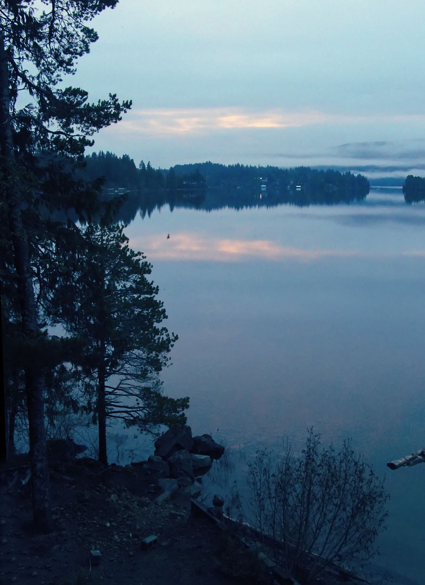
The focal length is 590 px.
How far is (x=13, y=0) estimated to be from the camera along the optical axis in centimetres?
866

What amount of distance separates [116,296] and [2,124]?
259 inches

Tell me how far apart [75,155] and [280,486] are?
6.26 meters

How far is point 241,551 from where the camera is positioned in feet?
28.6

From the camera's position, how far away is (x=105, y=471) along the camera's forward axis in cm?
1211

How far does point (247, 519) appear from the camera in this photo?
1209cm

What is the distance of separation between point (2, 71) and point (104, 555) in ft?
24.2

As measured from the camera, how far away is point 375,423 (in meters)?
17.7

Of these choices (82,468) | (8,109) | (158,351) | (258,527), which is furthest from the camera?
(158,351)

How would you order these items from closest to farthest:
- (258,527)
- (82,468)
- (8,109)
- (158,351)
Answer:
(8,109) → (258,527) → (82,468) → (158,351)

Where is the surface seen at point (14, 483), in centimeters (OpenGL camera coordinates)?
(-367, -355, -1090)

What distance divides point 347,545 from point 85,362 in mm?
5449

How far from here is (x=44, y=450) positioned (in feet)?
29.9

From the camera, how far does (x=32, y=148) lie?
944cm

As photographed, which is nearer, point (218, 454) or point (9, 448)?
point (9, 448)

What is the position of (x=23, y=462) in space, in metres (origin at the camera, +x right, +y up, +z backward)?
(-3.80, -3.42, -11.79)

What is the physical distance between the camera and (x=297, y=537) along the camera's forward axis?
29.7 feet

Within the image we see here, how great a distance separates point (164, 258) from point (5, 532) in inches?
1572

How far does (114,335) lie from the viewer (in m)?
13.6

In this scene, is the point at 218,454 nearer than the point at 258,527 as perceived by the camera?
No

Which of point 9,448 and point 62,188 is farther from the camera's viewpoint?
point 9,448

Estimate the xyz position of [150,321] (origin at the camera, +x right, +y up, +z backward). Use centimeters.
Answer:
(-157, -74, -1488)

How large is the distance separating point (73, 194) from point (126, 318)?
5.81 m
